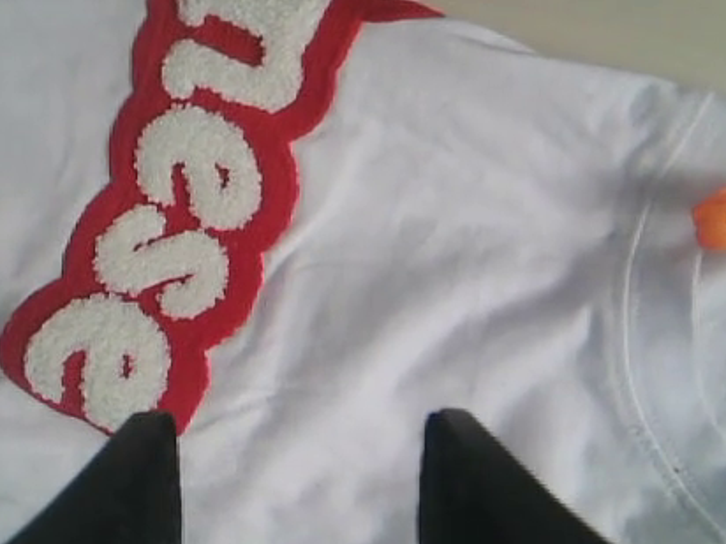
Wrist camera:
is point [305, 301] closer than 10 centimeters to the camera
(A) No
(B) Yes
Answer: (A) No
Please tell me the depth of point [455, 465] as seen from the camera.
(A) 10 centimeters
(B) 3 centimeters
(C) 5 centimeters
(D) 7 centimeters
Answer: (A) 10 centimeters
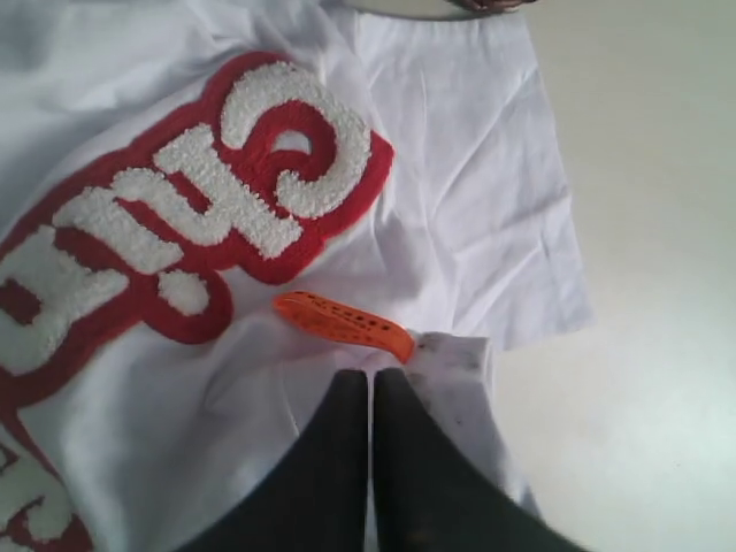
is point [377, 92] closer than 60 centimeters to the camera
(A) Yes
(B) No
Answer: (A) Yes
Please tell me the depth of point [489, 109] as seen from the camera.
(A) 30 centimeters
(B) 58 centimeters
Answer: (A) 30 centimeters
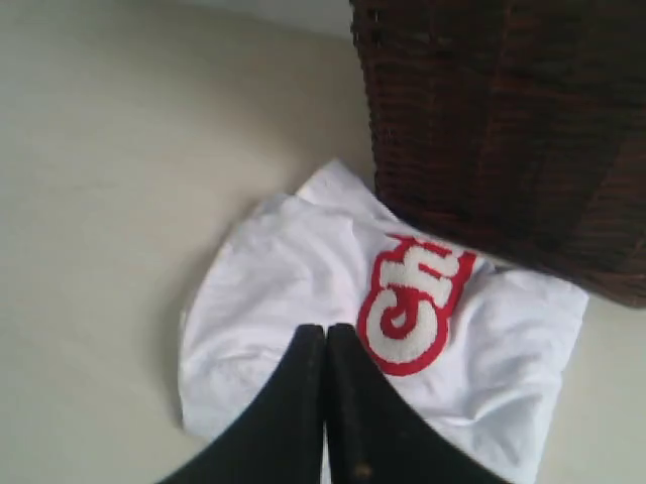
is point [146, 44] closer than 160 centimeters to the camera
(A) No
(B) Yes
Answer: (B) Yes
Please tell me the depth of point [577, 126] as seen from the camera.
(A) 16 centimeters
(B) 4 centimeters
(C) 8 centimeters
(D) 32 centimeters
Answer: (D) 32 centimeters
